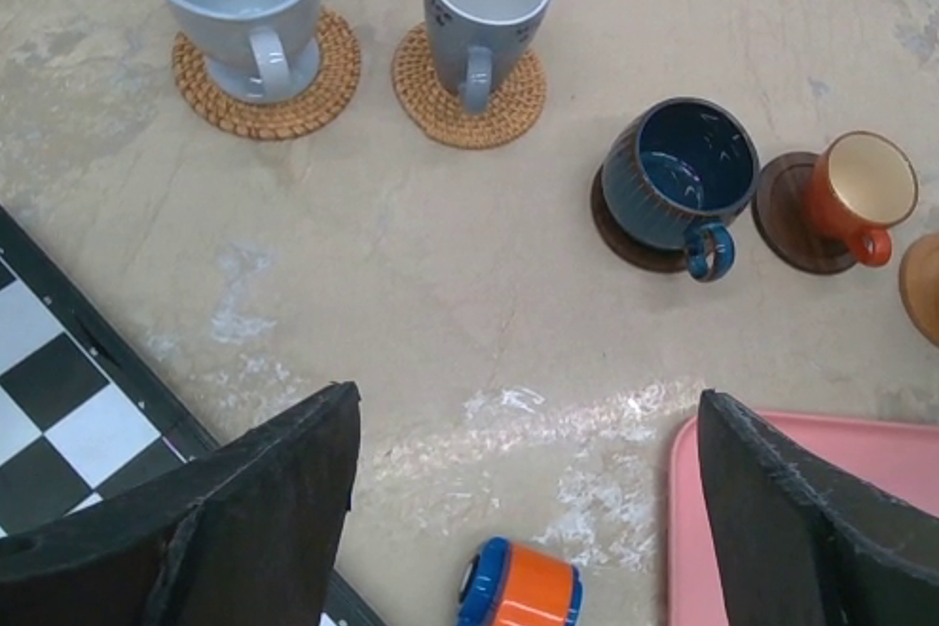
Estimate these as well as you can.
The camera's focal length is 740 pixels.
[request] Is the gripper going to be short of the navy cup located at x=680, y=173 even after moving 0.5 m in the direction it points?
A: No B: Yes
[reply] A
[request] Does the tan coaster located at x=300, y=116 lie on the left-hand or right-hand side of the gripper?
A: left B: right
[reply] A
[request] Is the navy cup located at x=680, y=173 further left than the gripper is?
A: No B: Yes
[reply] A
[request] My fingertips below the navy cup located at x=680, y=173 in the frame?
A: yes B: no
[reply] A
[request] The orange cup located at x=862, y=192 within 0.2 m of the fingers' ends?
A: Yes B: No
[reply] B
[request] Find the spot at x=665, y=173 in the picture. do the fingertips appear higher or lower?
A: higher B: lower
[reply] B
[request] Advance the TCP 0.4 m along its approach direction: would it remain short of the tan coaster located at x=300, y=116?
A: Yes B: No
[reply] B
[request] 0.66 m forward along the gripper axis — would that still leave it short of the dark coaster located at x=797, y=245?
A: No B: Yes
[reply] A
